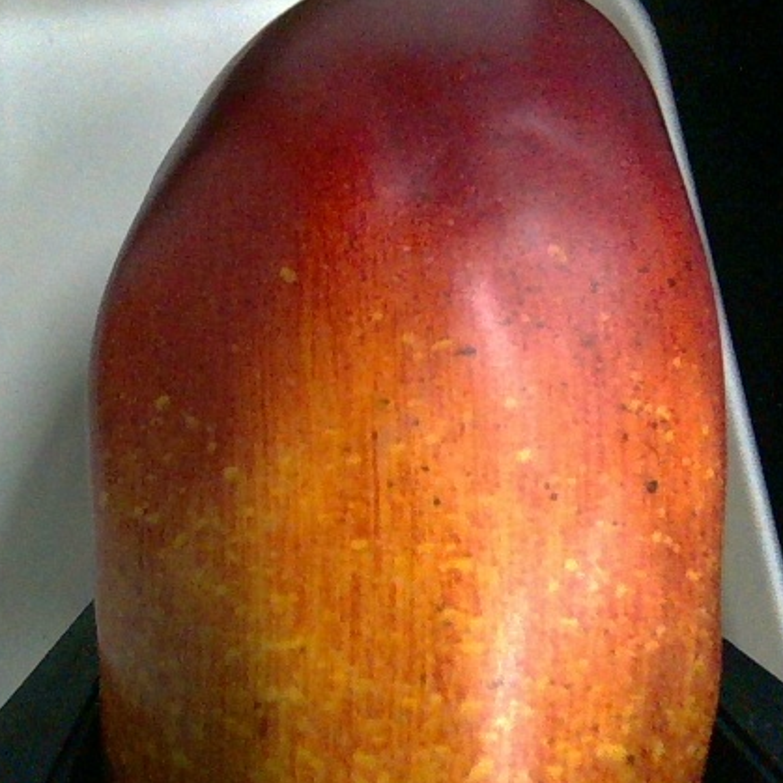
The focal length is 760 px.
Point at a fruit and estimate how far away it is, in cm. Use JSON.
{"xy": [408, 425], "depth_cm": 5.6}
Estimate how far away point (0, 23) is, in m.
0.15
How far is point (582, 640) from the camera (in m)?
0.06
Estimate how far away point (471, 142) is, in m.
0.06
